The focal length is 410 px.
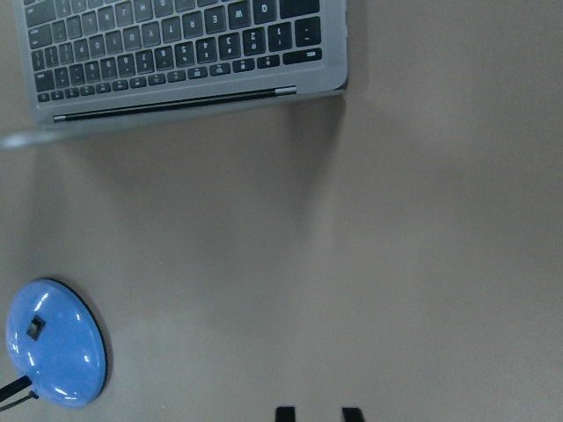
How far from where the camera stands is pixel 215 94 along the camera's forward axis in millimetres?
286

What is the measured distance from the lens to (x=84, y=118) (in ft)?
1.143

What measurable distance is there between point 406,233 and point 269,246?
0.099 metres

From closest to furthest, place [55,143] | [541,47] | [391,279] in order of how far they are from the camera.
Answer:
[541,47] → [391,279] → [55,143]

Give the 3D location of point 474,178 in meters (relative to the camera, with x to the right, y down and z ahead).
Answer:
(0.110, -0.018, 0.233)

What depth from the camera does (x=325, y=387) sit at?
30.1 cm

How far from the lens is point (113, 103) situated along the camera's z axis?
1.078 ft

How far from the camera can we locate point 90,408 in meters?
0.431

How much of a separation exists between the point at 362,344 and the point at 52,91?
1.095ft

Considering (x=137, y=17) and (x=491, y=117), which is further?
(x=137, y=17)

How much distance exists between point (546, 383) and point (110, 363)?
0.369 m

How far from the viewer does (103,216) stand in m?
0.371

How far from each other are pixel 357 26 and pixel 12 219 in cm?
40.0

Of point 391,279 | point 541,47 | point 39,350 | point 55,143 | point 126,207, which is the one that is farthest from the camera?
point 39,350

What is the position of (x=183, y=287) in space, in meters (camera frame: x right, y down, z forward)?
(-0.084, 0.066, 0.344)

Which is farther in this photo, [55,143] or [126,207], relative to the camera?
[55,143]

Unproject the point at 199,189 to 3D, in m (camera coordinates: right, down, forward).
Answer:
(-0.065, -0.016, 0.319)

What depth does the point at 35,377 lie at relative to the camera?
16.37 inches

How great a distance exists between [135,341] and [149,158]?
175 mm

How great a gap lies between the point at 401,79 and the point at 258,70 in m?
0.092

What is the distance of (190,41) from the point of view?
287 millimetres

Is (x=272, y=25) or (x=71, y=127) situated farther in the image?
(x=71, y=127)

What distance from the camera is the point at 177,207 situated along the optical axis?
0.332 meters
